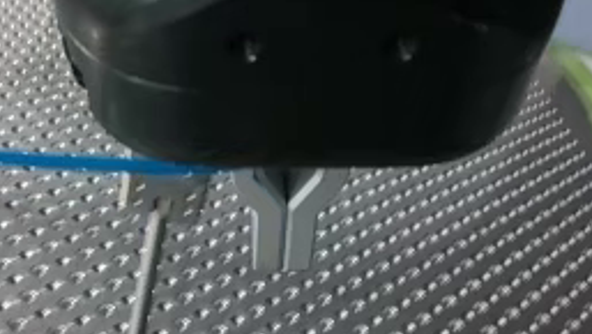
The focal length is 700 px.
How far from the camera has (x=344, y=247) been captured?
453 millimetres

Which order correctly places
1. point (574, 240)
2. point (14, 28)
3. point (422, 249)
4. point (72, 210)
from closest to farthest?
point (72, 210) < point (422, 249) < point (574, 240) < point (14, 28)

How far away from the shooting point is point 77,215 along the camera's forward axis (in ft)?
1.345

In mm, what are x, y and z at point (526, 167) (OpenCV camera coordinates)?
(193, 1, 616)

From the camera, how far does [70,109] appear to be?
503mm

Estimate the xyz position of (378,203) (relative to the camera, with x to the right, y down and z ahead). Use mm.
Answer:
(59, 27, 508)

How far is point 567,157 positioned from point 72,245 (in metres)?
0.453

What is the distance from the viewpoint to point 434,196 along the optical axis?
53.5 centimetres

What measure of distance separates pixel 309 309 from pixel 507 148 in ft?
1.021

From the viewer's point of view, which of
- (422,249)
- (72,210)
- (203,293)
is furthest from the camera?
(422,249)

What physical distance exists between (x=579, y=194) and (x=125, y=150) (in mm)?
368

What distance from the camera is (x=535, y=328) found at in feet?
1.445

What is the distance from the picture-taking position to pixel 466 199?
1.792 feet

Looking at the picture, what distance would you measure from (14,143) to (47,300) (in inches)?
5.70

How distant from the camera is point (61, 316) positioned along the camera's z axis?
1.122 feet

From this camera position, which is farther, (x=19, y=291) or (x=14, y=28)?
(x=14, y=28)

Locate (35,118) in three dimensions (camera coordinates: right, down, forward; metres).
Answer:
(-0.183, -0.035, 0.482)

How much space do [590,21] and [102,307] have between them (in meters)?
0.797

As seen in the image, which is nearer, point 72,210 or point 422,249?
point 72,210

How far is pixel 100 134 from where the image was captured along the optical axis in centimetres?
48.7

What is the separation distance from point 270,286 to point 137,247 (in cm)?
8.1

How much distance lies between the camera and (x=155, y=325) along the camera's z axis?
13.96 inches
